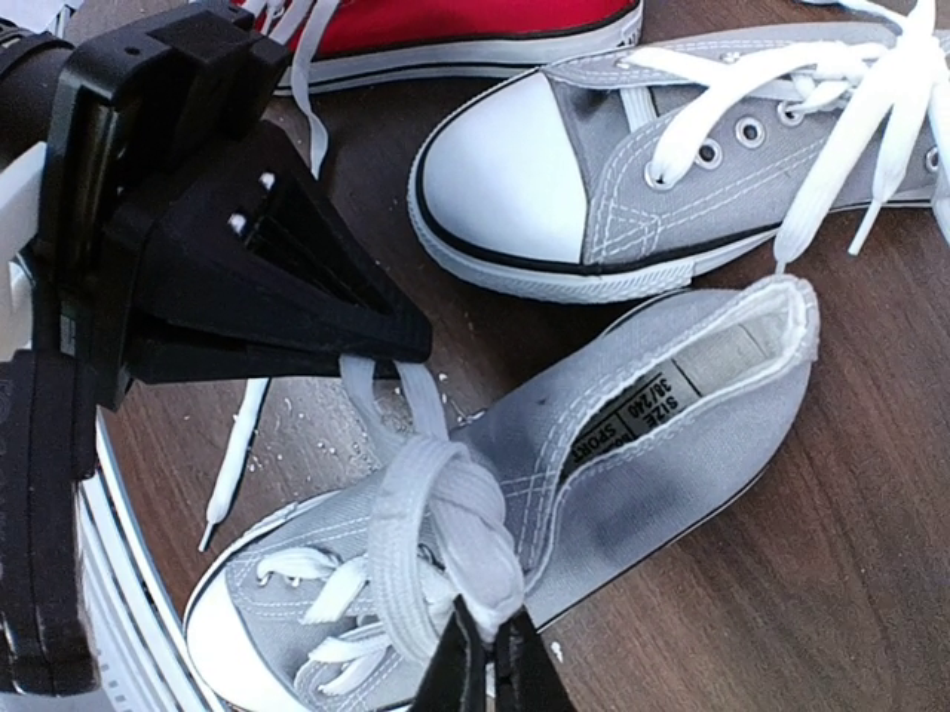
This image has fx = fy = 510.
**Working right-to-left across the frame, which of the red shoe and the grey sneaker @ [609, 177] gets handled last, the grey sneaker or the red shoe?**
the red shoe

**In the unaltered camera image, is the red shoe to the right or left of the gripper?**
left

